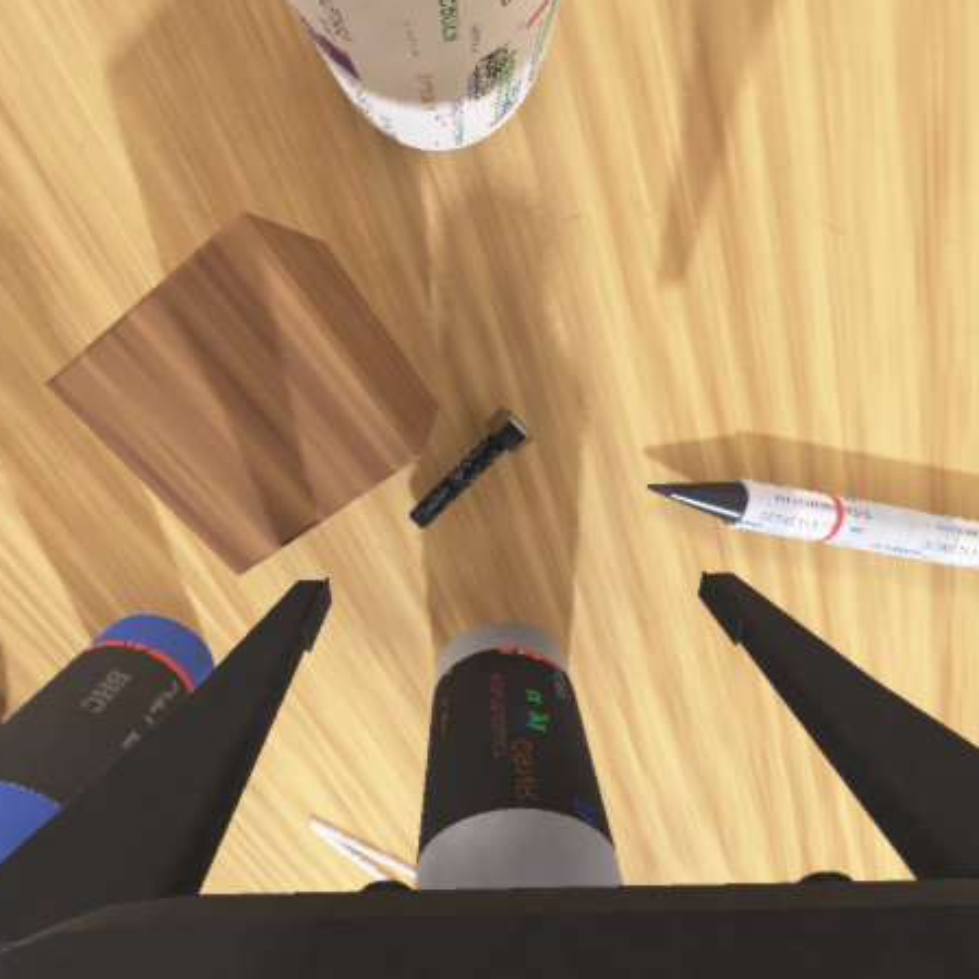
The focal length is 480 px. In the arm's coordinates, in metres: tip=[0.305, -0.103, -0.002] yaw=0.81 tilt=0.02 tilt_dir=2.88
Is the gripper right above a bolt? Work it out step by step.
Bolt: at (474, 465)
Going straight down, the gripper lands at: (502, 497)
Error right in the image ~ -0.010 m
Error up in the image ~ 0.014 m
Image right, in the arm's axes = (cos(yaw), sin(yaw)) = (cos(0.81), sin(0.81)) = (0.689, 0.724)
Image up, in the arm's axes = (-sin(yaw), cos(yaw)) = (-0.724, 0.689)
Move = error right * image right + error up * image up = -0.010 * (0.689, 0.724) + 0.014 * (-0.724, 0.689) = (-0.017, 0.002) m
Goal = tip + move = (0.305, -0.103) + (-0.017, 0.002) = (0.288, -0.101) m
Distance to move = sqrt((-0.017)**2 + 0.002**2) = 0.017 m
Lined up (within 0.02 m)? 0.017 < 0.02, so yes
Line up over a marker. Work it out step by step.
Marker: at (877, 526)
Going straight down, the gripper lands at: (502, 497)
Error right in the image ~ 0.114 m
Error up in the image ~ -0.004 m
Image right, in the arm's axes = (cos(yaw), sin(yaw)) = (cos(0.81), sin(0.81)) = (0.689, 0.724)
Image up, in the arm's axes = (-sin(yaw), cos(yaw)) = (-0.724, 0.689)
Move = error right * image right + error up * image up = 0.114 * (0.689, 0.724) + (-0.004) * (-0.724, 0.689) = (0.081, 0.080) m
Goal = tip + move = (0.305, -0.103) + (0.081, 0.080) = (0.386, -0.023) m
Distance to move = sqrt(0.081**2 + 0.080**2) = 0.114 m
Lined up before the move (within 0.02 m)? 0.114 >= 0.02, so no
